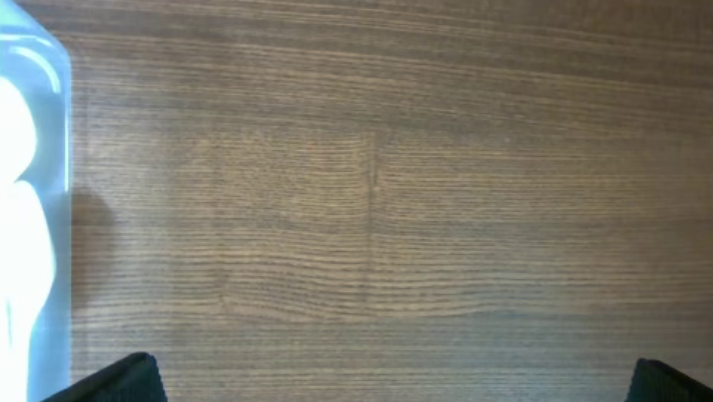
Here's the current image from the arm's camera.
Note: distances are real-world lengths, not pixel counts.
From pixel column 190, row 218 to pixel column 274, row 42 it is 10 cm.
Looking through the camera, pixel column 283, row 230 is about 26 cm away.
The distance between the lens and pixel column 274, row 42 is 26 cm.
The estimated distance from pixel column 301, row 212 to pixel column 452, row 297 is 9 cm.
